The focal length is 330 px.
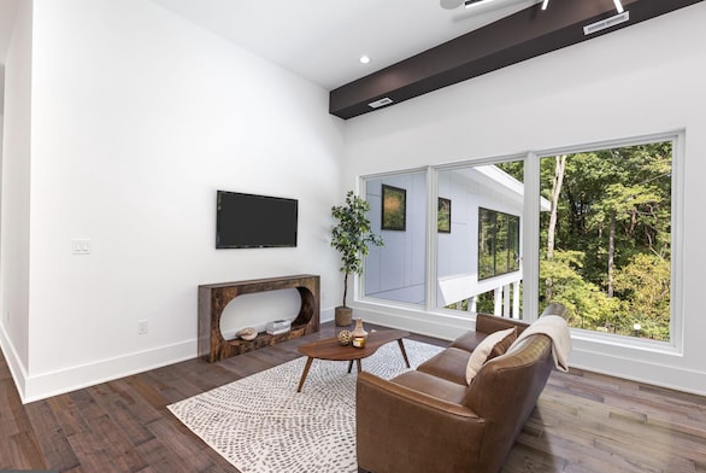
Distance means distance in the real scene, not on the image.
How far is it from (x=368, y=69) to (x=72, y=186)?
139 inches

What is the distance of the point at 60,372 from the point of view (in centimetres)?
272

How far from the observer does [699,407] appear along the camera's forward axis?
2511 millimetres

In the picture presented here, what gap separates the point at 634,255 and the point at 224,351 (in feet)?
13.9

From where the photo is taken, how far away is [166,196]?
3.38 metres

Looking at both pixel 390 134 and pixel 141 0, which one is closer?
pixel 141 0

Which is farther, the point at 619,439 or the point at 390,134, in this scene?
the point at 390,134

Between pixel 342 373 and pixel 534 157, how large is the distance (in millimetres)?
3093

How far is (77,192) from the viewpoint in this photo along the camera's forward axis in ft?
9.30

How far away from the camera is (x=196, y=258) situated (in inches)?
142

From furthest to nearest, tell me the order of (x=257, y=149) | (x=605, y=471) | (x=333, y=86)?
(x=333, y=86) → (x=257, y=149) → (x=605, y=471)

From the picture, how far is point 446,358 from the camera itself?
242 centimetres

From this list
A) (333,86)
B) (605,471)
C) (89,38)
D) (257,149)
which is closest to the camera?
(605,471)

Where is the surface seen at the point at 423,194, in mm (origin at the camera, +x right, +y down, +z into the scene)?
(1024, -597, 4755)

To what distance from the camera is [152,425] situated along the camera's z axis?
2243mm

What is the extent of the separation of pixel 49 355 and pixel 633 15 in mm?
5692

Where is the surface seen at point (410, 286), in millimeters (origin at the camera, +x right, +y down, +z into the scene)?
(874, 759, 4987)

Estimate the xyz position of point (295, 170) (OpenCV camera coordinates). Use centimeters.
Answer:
(-79, -91, 464)

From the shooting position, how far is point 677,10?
284 cm

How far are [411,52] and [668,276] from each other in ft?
11.8

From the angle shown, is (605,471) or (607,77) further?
(607,77)

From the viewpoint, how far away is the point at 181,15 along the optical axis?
136 inches

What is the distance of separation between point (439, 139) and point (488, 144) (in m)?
0.67
